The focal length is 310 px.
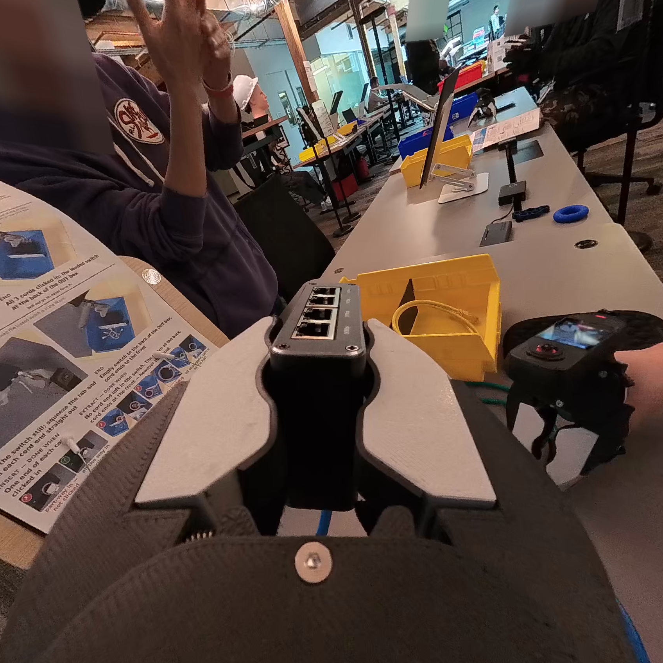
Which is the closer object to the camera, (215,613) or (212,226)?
(215,613)

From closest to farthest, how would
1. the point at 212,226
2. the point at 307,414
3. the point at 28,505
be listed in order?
1. the point at 307,414
2. the point at 28,505
3. the point at 212,226

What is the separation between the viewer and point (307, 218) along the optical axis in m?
1.388

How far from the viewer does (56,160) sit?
20.31 inches

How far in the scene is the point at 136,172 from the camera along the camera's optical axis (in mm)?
625

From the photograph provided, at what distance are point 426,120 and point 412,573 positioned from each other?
377.0 centimetres

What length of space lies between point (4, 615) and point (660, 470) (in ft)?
7.327

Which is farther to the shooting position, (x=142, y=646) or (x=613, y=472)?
(x=613, y=472)

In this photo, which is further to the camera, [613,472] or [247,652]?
[613,472]

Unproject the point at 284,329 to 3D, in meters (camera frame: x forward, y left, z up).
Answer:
(0.102, 0.016, 0.000)

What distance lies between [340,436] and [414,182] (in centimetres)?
163.3

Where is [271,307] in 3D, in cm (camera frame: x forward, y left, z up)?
(73.2, 14.2, 5.5)

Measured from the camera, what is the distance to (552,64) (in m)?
1.626

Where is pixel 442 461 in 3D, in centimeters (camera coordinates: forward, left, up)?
(6.9, -2.4, -2.9)

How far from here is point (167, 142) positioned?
706 millimetres

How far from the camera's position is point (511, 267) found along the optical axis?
0.666 m

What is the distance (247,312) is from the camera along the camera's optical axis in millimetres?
687

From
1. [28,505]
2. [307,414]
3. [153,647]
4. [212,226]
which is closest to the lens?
[153,647]

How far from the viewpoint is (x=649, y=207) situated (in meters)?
1.858

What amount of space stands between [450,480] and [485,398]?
422 mm

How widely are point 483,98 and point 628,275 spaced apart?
193.9 cm

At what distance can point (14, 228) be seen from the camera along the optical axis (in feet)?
1.241

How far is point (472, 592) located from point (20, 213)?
570 millimetres
